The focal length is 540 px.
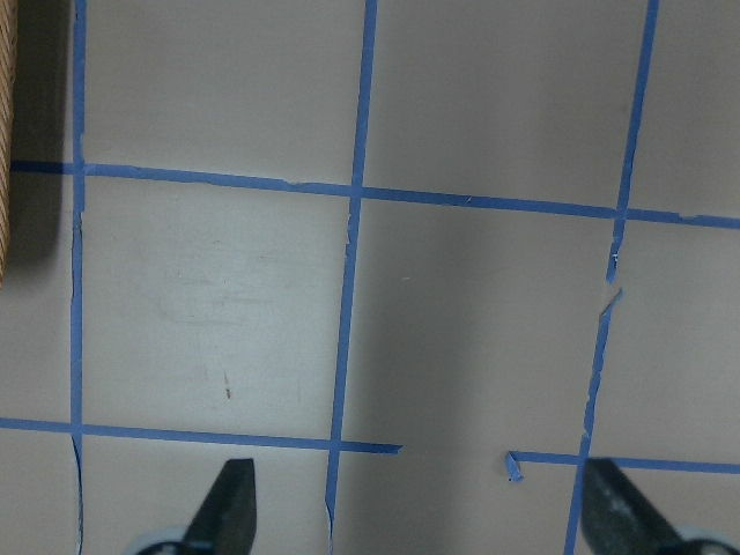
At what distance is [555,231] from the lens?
48.7 centimetres

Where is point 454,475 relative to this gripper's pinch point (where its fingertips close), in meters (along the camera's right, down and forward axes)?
(0.067, 0.133, 0.360)

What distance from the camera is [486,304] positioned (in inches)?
19.48

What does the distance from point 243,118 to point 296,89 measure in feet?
0.171

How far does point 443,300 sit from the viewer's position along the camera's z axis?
493 mm

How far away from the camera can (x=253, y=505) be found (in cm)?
14.6

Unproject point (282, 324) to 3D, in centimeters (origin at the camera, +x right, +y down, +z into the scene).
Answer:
(-8.3, 4.1, 49.1)

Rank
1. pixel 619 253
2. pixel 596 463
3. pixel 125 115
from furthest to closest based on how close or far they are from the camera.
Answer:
pixel 619 253, pixel 125 115, pixel 596 463

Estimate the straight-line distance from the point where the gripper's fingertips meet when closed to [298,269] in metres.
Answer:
0.339

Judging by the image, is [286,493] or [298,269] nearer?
[298,269]

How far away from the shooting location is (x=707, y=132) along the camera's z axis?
1.567ft

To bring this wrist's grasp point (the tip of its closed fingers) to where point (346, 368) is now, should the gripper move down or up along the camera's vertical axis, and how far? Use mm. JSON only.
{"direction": "down", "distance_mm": 25}

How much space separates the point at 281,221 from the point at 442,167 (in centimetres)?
15.0

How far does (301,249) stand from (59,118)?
0.232m

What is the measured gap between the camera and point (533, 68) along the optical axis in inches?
18.25

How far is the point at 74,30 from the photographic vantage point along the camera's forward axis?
44.5 cm

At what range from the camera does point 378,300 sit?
1.610 ft

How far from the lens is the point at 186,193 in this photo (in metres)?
0.470

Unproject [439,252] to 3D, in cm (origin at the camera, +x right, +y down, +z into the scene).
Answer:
(6.1, -2.5, 48.6)

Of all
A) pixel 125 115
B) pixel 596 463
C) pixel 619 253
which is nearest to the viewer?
pixel 596 463

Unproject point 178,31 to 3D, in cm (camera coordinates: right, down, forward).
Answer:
(-16.3, -20.8, 44.8)

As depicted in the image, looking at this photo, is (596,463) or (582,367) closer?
(596,463)

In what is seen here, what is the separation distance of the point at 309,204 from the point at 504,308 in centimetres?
20.2

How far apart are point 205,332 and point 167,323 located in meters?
0.035

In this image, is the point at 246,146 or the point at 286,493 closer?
the point at 246,146

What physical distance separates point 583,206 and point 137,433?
0.462 meters

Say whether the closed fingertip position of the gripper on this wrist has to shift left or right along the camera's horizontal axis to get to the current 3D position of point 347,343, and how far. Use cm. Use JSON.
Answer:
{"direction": "left", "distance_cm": 3.6}
